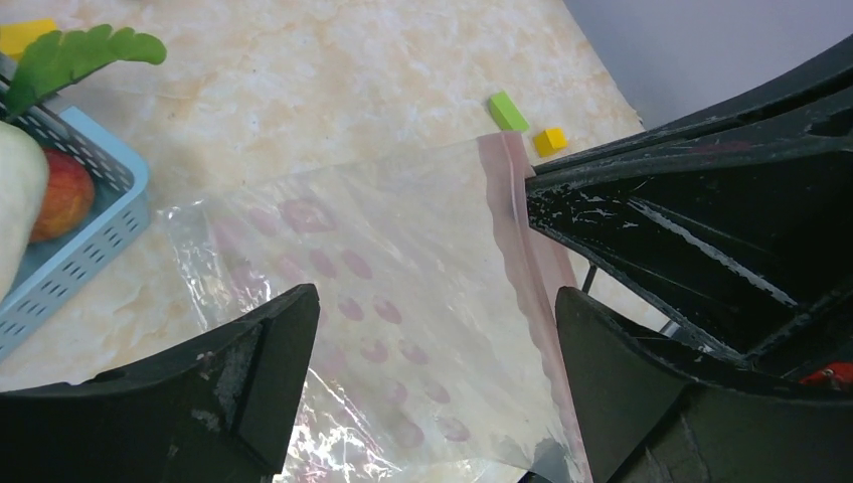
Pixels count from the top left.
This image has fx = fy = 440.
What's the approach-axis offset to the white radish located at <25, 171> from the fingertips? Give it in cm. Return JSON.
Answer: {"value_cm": 9.2}
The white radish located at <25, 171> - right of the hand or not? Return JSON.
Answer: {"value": false}
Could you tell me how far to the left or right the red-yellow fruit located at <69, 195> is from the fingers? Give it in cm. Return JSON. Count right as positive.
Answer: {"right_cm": -23.5}
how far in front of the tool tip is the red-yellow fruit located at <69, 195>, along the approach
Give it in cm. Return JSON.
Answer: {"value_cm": 11.9}
